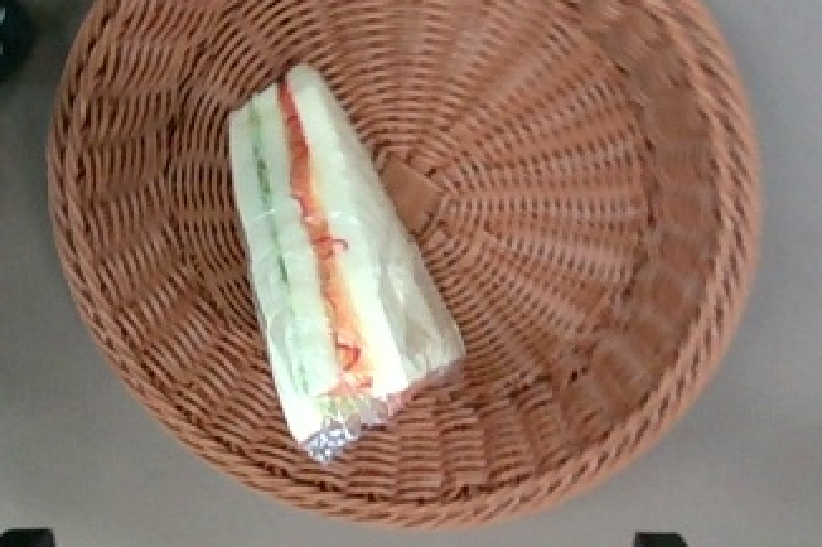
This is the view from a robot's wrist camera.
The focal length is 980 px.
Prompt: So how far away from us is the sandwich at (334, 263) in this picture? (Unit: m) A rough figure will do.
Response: Depth: 0.36 metres.

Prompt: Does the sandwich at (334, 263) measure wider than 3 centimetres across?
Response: yes

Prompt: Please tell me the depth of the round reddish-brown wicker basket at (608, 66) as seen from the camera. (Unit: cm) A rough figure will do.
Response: Maybe 41 centimetres.

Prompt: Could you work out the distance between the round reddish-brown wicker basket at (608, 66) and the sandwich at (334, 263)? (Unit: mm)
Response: About 145 millimetres apart.

